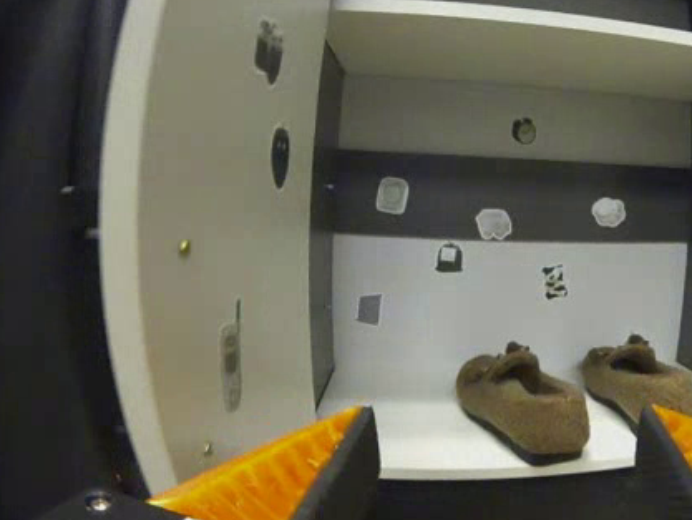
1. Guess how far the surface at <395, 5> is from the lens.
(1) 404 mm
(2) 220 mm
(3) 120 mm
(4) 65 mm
1
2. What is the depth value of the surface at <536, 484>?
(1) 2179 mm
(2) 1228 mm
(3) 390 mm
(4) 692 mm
4
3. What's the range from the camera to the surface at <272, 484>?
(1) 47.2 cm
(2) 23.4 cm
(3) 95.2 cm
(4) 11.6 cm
4
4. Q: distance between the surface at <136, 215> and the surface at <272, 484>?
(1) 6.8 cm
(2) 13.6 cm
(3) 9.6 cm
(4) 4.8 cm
3
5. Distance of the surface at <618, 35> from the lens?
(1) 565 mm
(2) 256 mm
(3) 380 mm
3
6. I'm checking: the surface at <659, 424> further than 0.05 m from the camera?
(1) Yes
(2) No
1
